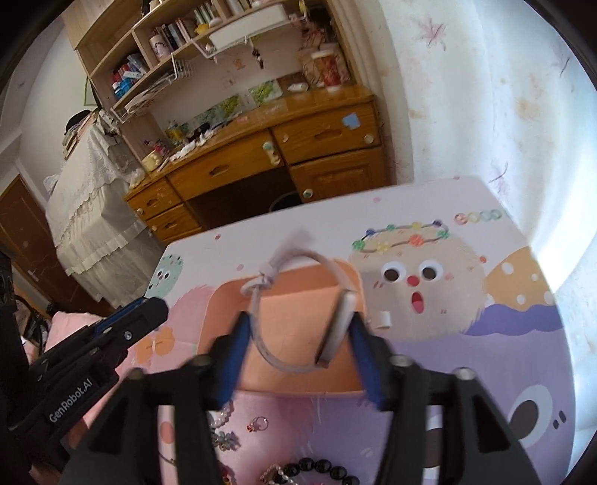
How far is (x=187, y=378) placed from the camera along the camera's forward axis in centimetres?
6.6

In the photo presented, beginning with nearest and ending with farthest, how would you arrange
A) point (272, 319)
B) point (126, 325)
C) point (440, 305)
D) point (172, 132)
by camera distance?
point (126, 325) → point (440, 305) → point (272, 319) → point (172, 132)

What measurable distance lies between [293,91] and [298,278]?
1.040 metres

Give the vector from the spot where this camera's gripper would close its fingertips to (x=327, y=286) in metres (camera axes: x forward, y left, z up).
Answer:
(0.131, -0.032, 0.002)

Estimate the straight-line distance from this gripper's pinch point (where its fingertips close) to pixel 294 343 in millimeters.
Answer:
119

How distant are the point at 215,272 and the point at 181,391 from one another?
311 mm

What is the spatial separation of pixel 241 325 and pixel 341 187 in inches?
30.48

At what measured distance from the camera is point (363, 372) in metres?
0.082

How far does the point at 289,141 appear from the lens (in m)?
0.672

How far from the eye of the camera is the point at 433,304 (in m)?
0.205

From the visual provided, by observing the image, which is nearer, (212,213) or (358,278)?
(358,278)

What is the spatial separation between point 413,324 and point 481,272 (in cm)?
10.6

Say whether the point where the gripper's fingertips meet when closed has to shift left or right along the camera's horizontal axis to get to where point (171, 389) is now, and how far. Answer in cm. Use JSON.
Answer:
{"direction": "left", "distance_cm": 4.8}

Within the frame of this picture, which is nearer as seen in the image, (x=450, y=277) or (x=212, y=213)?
(x=450, y=277)

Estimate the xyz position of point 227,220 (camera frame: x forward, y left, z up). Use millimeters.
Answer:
(1165, 383, 196)

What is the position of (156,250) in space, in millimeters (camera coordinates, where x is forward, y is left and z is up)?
(1150, 836, 41)

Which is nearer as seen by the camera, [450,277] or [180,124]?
[450,277]

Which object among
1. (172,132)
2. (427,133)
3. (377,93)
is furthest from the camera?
(172,132)

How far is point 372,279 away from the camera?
0.250 m

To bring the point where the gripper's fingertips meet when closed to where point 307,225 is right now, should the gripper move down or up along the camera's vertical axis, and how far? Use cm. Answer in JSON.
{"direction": "up", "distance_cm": 8.4}

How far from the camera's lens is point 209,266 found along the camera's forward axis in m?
0.371

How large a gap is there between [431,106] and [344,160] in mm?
455

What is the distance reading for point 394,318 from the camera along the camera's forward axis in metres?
0.213

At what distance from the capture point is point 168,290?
0.371 metres

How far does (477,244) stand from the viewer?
22.1cm

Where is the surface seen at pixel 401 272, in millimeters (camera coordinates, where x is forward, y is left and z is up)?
(242, -116, -18)

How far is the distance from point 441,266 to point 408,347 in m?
0.103
